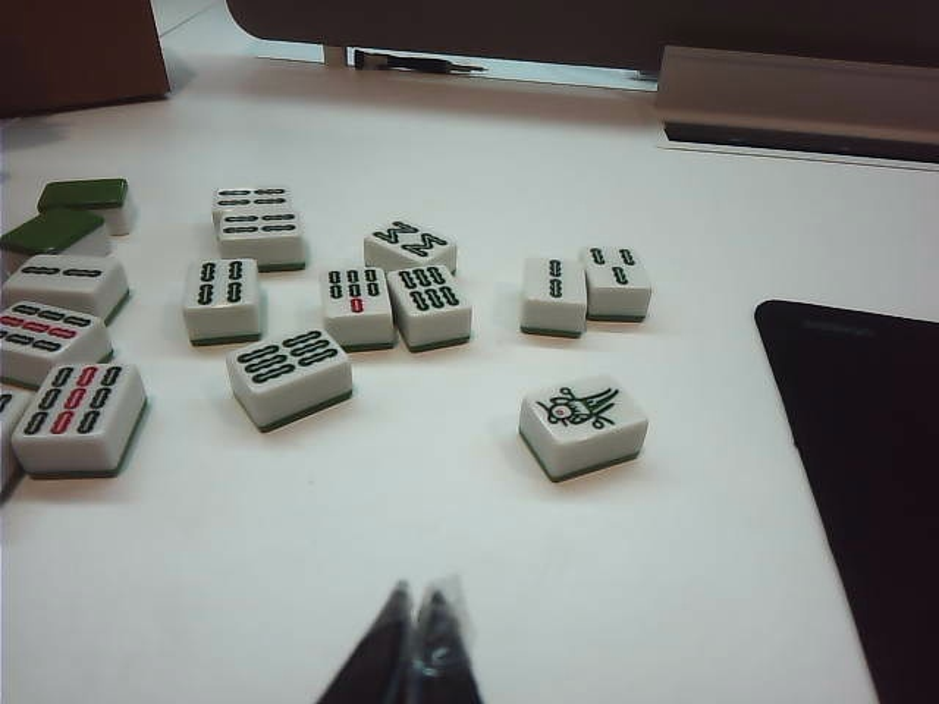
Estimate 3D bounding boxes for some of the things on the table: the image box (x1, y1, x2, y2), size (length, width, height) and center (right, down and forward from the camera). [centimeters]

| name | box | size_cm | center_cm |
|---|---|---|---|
| white mahjong tile | [519, 375, 648, 481] | [4.4, 3.3, 2.2] | [4.5, 3.3, 27.6] |

